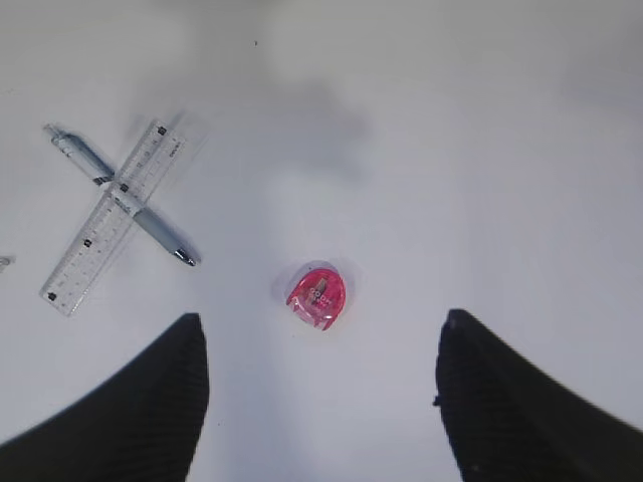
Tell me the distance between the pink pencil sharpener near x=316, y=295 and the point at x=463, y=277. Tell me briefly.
It's about 108 mm.

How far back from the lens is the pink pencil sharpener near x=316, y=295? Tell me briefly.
Depth: 350 mm.

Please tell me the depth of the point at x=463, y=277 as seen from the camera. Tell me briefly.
361 mm or so.

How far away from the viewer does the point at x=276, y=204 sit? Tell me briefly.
It's 366 mm away.

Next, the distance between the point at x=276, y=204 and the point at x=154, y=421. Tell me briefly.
Close to 284 mm.

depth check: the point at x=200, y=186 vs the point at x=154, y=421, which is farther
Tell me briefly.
The point at x=200, y=186 is further.

